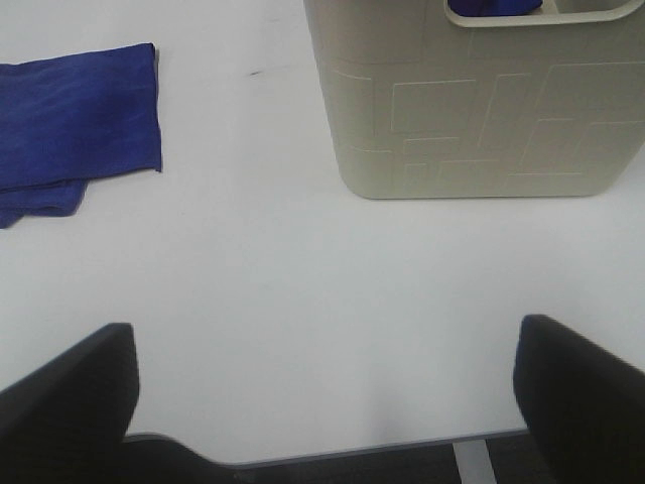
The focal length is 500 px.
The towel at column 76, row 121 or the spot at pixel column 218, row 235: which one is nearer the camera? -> spot at pixel column 218, row 235
